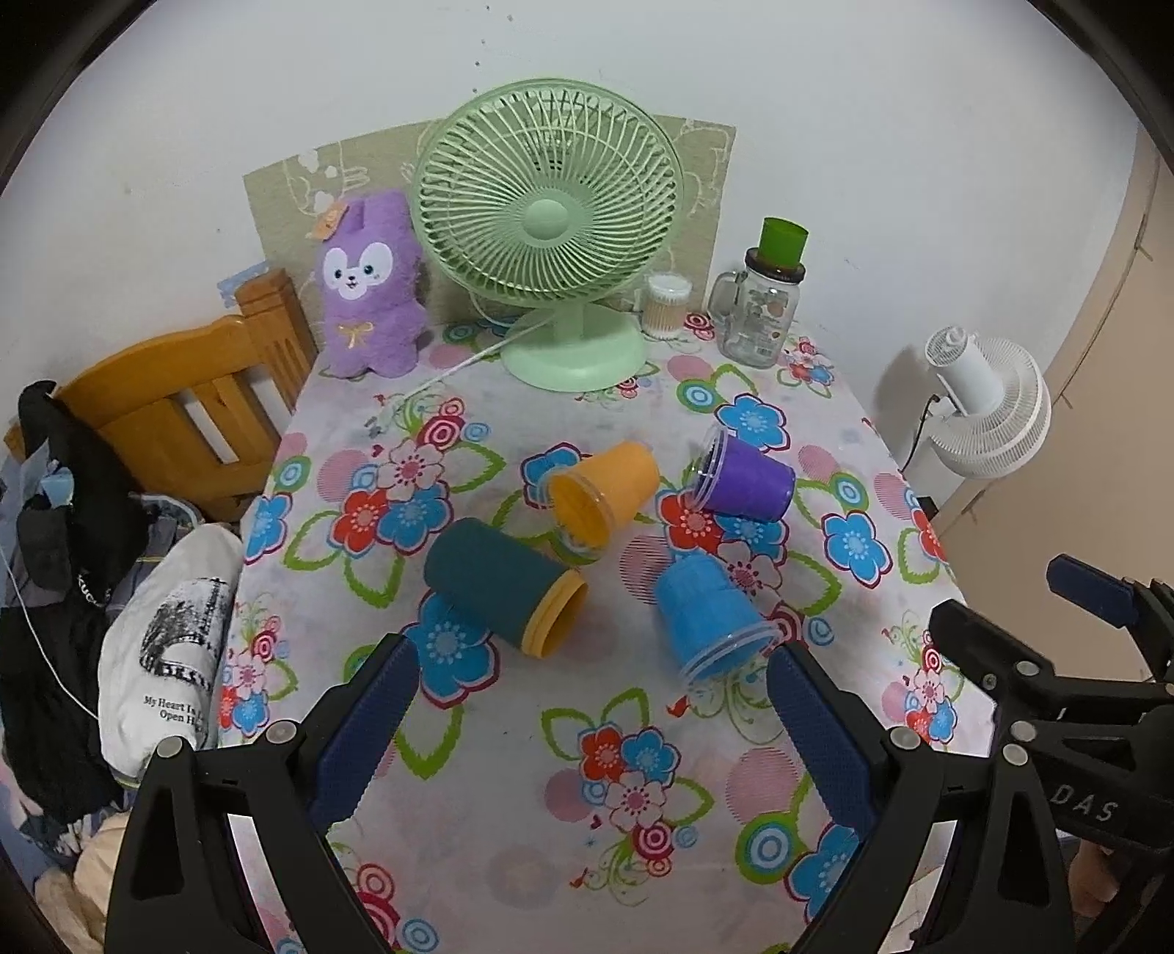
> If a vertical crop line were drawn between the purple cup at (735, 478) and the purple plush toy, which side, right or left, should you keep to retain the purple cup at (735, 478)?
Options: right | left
right
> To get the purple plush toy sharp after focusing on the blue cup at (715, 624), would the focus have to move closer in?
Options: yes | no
no
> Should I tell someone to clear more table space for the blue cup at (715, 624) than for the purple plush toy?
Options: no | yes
no
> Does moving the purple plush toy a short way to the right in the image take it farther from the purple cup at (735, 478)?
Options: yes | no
no
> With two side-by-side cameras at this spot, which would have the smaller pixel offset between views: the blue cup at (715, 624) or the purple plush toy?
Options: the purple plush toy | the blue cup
the purple plush toy
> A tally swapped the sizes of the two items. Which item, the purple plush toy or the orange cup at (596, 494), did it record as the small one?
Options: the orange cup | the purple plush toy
the purple plush toy
